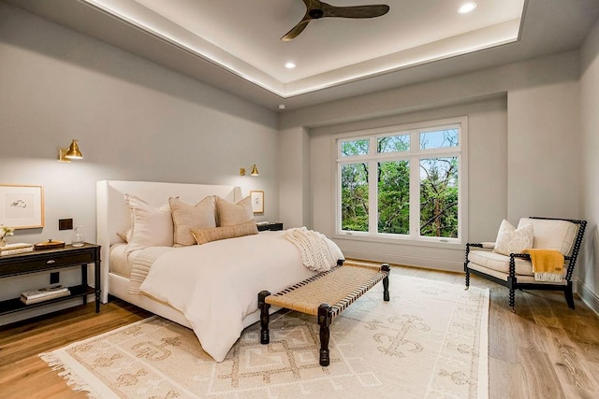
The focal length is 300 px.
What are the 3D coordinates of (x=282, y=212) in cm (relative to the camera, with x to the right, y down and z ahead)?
(-37, 28, 640)

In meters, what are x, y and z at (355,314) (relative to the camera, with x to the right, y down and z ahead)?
(0.57, 1.17, 3.06)

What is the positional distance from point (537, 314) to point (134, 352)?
379cm

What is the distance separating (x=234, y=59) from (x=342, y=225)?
12.0ft

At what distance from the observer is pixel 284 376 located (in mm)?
2020

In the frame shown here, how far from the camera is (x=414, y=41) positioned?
4.14 m

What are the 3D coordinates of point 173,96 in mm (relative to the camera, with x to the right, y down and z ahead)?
(-1829, -1496, 4355)

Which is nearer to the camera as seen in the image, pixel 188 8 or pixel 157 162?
pixel 188 8

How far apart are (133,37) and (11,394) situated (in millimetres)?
3475

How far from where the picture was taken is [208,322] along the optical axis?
7.24 feet

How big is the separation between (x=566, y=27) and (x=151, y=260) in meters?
4.98

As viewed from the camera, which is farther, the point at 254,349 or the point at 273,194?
the point at 273,194

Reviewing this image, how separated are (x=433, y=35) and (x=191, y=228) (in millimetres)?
3976

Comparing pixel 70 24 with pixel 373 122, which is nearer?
pixel 70 24

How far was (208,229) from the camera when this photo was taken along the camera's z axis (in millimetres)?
3480

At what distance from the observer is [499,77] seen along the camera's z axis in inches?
166

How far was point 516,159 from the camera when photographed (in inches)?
162

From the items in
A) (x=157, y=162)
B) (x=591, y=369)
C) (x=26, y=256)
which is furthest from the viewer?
(x=157, y=162)

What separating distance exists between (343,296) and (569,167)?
354 cm

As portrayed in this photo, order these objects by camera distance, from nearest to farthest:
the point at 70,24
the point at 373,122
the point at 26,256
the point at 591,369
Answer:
the point at 591,369, the point at 26,256, the point at 70,24, the point at 373,122

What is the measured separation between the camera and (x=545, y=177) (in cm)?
395

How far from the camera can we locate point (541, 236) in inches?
138

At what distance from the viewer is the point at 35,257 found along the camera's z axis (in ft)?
8.80
